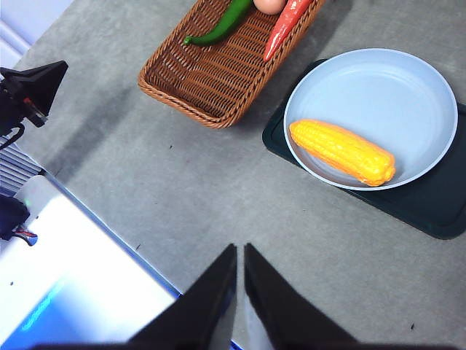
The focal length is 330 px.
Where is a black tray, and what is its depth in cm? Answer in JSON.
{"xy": [437, 211], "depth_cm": 36.5}
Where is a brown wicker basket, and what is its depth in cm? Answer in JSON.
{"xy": [210, 81], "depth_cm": 53.8}
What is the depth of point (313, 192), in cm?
42.1
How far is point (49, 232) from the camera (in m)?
0.518
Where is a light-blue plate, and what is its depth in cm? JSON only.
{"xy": [379, 88], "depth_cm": 43.8}
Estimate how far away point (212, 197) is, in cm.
46.2
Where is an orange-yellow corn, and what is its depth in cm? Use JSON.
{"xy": [342, 152], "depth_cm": 38.0}
